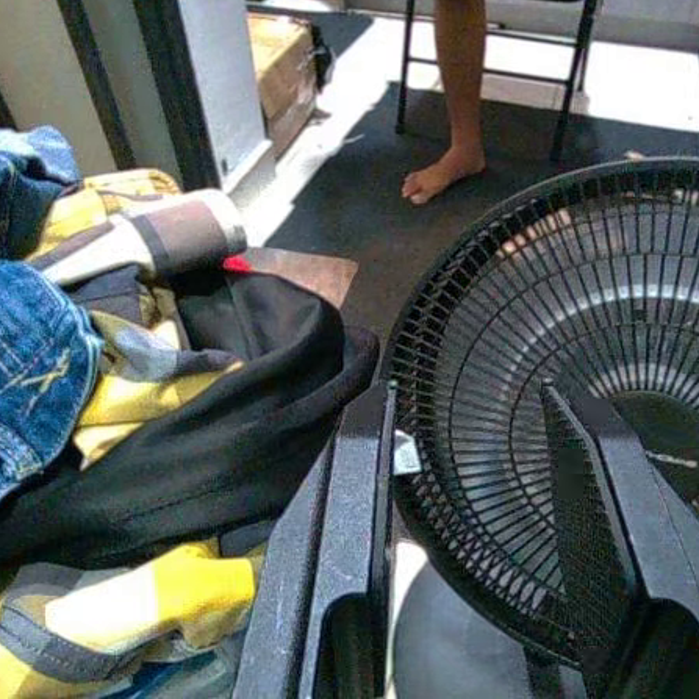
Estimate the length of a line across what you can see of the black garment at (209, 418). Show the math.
Physical size: about 14.5 cm
Endpoints: (97, 567), (306, 291)
Size in pixels = sqrt((306 - 97)^2 + (567 - 291)^2) = 346 px
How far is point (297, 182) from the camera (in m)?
1.242
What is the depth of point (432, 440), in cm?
39.7
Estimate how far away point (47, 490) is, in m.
0.216
